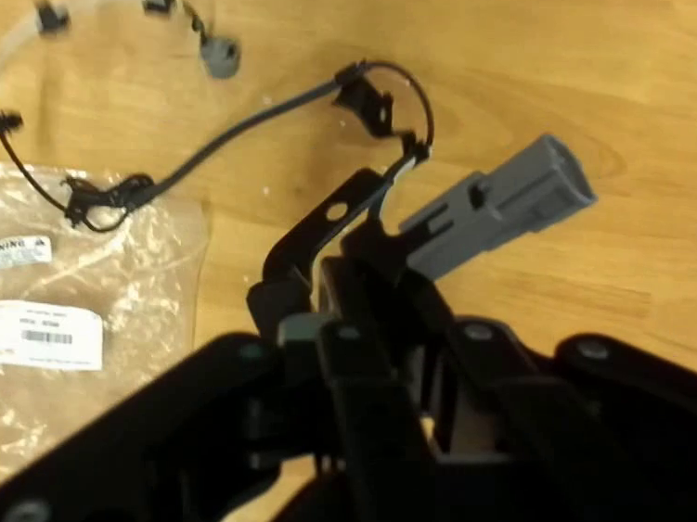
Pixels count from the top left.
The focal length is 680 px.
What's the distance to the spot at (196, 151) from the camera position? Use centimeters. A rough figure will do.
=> 54
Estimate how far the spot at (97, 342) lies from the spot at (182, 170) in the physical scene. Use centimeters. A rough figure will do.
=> 17
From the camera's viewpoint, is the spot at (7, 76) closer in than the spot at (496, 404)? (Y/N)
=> N
